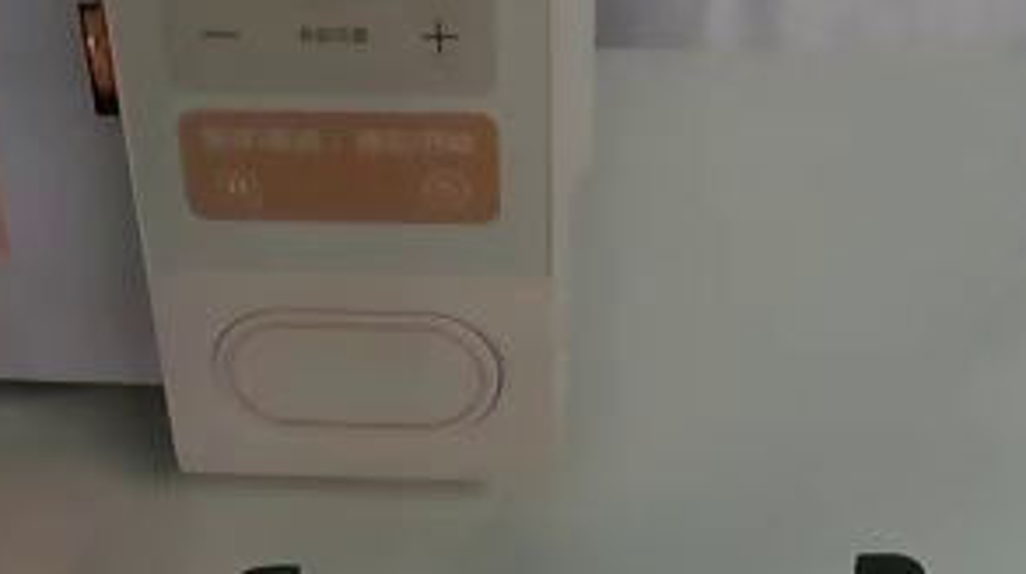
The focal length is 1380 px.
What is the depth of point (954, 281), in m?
0.38
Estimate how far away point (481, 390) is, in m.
0.28
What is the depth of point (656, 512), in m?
0.30
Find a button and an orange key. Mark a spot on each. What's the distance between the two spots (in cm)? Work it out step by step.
Button: at (358, 372), depth ~ 27.4 cm
Orange key: at (344, 169), depth ~ 25.3 cm
Gap across the image ~ 4.1 cm
Depth gap = 27.4 - 25.3 = 2.1 cm
Distance = sqrt(gap across the image**2 + depth gap**2) = sqrt(4.1**2 + 2.1**2) = 4.6 cm
